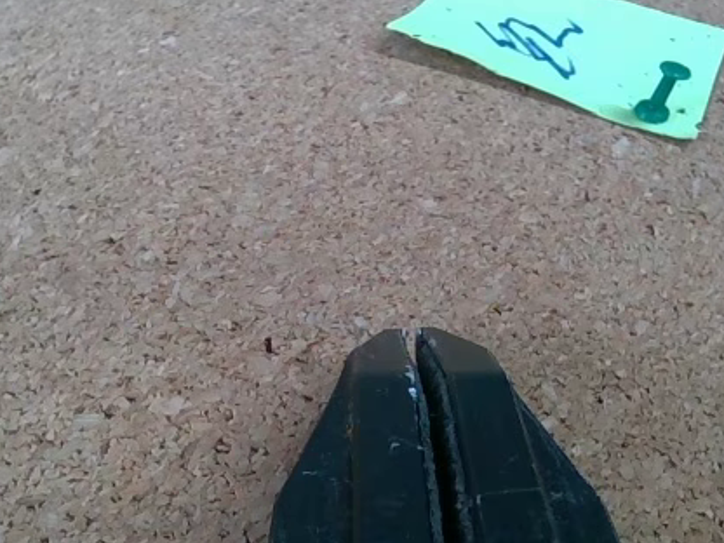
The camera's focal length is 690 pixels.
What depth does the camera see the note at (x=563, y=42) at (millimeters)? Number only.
179
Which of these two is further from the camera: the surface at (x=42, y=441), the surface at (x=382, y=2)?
surface at (x=382, y=2)
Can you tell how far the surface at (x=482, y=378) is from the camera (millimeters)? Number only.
84
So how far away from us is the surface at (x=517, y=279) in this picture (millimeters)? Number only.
123
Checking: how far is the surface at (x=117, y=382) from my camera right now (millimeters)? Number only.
104
